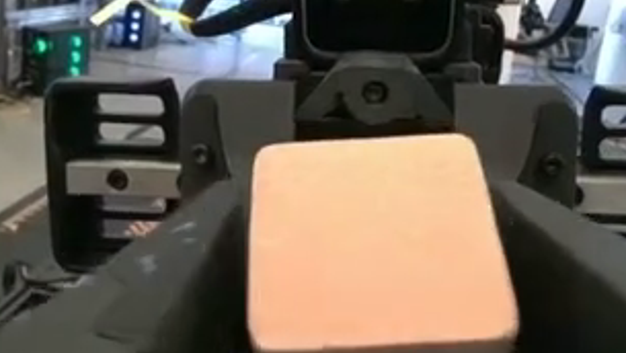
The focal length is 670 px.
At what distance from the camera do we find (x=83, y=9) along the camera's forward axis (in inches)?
189.33

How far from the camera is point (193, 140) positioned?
169 mm

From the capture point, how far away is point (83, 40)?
174.17 inches

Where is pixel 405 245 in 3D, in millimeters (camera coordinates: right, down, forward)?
(11, 8, 82)

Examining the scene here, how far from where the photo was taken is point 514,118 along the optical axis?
0.519 feet

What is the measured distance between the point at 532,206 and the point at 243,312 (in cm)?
4.5

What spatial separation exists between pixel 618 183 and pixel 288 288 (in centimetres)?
12.7

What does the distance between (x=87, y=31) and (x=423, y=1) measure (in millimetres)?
4708

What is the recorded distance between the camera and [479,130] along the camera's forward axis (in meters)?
0.158

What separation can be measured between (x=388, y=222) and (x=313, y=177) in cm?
1.2

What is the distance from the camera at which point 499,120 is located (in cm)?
15.8

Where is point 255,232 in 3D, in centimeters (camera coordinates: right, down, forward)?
(-0.7, 0.7, 8.5)

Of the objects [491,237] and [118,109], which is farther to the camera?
[118,109]

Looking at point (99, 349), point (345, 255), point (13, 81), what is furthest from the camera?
point (13, 81)

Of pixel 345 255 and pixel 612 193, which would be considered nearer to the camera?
pixel 345 255

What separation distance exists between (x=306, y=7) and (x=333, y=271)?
12.5 centimetres

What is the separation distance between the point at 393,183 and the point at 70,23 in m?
4.796

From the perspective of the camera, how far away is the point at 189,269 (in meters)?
0.076

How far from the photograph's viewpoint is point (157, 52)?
222.98 inches

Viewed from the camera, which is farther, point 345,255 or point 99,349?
point 345,255

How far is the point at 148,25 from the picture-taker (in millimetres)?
5884

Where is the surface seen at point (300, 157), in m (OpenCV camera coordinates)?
(-0.002, -0.003, 0.090)

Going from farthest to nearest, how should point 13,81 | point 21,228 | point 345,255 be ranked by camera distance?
point 13,81
point 21,228
point 345,255
